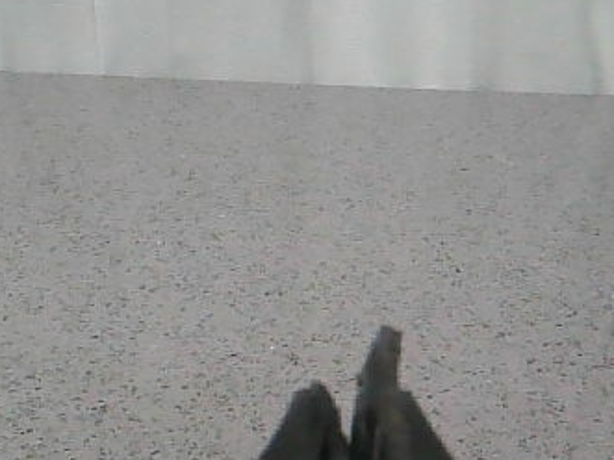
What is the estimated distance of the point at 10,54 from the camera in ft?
2.686

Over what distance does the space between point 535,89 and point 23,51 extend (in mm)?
451

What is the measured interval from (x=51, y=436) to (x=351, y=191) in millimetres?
284

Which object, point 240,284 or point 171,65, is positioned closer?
point 240,284

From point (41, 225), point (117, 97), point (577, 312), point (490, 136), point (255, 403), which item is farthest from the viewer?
point (117, 97)

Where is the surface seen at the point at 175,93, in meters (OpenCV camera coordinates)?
(-0.111, -0.115, 0.781)

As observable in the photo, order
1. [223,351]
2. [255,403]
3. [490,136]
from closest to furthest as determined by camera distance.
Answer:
[255,403] < [223,351] < [490,136]

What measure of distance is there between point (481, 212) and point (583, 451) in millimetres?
234

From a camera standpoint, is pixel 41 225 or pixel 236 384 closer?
pixel 236 384

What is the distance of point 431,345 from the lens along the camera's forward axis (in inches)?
17.17

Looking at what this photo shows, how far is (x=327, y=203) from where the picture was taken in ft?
1.921

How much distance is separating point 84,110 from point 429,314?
0.390 m

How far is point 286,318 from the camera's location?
458 millimetres

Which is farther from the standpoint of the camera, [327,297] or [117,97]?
[117,97]

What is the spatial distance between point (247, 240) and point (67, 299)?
0.364 feet

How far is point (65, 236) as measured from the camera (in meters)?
0.539

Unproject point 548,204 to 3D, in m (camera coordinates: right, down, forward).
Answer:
(0.158, -0.016, 0.587)

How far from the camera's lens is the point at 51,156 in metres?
0.650

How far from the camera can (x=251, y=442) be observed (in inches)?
14.62

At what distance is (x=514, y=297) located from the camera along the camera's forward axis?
18.83 inches

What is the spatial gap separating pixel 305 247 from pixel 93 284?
0.394 ft

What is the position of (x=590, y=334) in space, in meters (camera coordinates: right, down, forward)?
(0.141, 0.052, 0.445)

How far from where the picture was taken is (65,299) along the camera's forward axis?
0.474m
